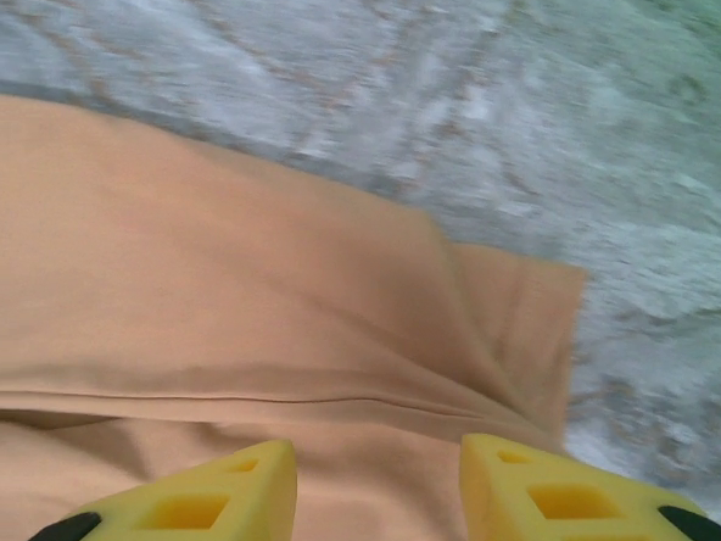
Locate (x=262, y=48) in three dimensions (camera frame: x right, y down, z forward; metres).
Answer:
(-0.033, -0.076, 0.163)

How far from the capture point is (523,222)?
0.17 meters

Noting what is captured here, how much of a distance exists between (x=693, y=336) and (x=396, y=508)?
12.9 cm

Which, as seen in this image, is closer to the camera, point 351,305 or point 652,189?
point 351,305

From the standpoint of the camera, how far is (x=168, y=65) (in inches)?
6.27

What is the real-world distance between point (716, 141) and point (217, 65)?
0.19 meters

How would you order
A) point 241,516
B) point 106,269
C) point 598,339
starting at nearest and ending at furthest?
1. point 241,516
2. point 106,269
3. point 598,339

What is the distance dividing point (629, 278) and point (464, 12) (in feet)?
0.38

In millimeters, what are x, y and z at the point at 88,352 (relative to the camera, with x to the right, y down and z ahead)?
(-84, 26, 148)

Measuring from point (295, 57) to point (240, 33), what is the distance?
0.02m

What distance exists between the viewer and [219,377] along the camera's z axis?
0.494 feet

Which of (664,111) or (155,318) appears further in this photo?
(664,111)

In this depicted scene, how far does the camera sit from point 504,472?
0.07 metres

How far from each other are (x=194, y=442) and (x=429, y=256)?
0.10 metres

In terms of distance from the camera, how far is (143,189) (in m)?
0.15

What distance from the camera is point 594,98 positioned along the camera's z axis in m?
0.18

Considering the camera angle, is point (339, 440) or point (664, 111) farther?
point (664, 111)

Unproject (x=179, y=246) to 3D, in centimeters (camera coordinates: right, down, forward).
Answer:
(-5.7, -0.7, 15.1)

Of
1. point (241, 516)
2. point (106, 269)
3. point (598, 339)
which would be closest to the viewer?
point (241, 516)

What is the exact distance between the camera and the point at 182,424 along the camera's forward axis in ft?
0.49

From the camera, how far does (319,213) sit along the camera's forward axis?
0.15m

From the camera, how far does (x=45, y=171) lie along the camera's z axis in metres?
0.15

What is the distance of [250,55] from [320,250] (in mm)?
71
